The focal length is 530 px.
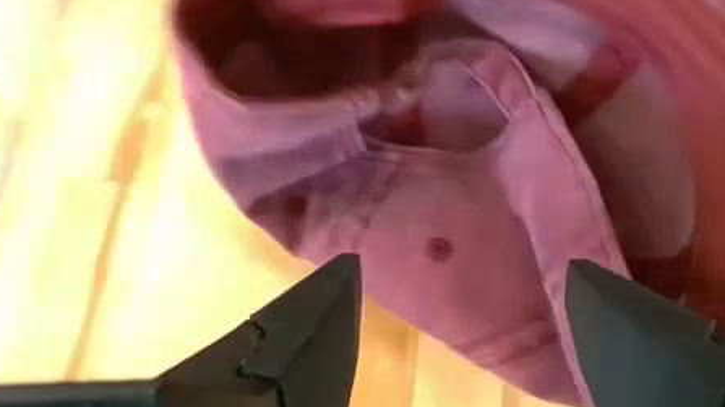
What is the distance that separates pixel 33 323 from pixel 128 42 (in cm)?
13.6

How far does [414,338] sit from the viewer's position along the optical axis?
0.252 meters

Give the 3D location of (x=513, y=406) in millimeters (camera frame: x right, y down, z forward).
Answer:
(73, 98, 250)

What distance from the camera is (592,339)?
0.090 metres

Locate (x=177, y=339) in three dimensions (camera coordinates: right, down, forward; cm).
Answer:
(-7.9, 5.9, 23.9)

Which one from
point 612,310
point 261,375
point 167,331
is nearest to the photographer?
point 261,375

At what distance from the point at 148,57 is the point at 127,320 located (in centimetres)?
12.7

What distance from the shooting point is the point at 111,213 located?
0.249m

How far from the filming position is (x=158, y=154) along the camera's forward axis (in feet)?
0.848

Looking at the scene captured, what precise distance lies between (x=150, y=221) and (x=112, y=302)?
3.8 centimetres

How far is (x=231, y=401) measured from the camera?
4.9cm

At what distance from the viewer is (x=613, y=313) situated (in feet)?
0.267

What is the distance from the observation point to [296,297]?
0.086 meters

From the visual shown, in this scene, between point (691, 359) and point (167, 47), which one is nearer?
point (691, 359)

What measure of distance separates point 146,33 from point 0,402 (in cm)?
26.9

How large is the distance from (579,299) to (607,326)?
12 millimetres

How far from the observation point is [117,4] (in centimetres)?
27.6

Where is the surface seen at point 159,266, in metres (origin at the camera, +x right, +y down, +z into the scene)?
(-0.089, 0.028, 0.245)

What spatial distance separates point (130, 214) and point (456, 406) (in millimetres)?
174

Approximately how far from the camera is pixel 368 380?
244mm

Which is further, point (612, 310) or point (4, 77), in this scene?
point (4, 77)

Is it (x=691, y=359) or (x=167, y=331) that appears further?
(x=167, y=331)

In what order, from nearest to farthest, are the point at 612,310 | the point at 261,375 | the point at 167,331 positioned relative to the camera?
the point at 261,375 < the point at 612,310 < the point at 167,331
